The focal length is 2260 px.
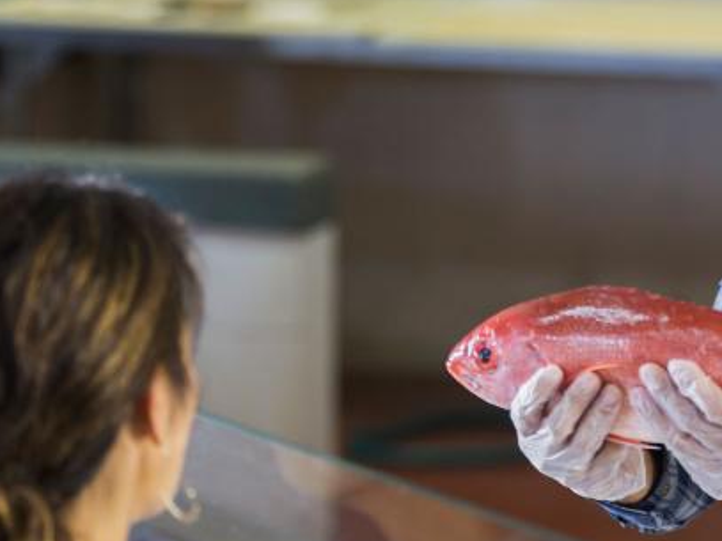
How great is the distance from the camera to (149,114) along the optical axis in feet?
20.3

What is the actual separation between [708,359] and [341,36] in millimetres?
3713

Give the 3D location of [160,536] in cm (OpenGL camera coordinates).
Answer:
(-18, -24, -209)

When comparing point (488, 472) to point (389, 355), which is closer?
point (488, 472)

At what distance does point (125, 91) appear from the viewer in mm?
6116

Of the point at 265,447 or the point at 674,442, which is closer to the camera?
the point at 674,442

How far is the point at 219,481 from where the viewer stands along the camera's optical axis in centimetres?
210

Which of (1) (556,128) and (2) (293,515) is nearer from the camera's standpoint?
(2) (293,515)

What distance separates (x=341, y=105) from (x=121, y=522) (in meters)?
4.48

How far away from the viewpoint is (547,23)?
18.0ft

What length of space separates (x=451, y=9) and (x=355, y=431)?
114 centimetres

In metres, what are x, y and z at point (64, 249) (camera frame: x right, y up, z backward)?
(-0.19, 0.01, -1.47)

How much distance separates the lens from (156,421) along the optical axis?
1.54m

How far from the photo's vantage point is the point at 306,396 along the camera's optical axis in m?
4.71

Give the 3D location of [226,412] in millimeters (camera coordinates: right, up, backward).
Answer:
(-277, -293, -4694)

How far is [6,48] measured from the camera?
5776mm

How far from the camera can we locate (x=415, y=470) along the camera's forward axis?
5.14m

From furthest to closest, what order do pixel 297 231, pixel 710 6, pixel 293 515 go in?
pixel 710 6 > pixel 297 231 > pixel 293 515

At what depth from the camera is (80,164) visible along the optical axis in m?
4.68

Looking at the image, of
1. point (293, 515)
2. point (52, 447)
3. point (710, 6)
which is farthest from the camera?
point (710, 6)

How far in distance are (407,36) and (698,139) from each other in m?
0.87

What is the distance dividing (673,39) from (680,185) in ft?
2.13

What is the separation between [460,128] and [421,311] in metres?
0.50
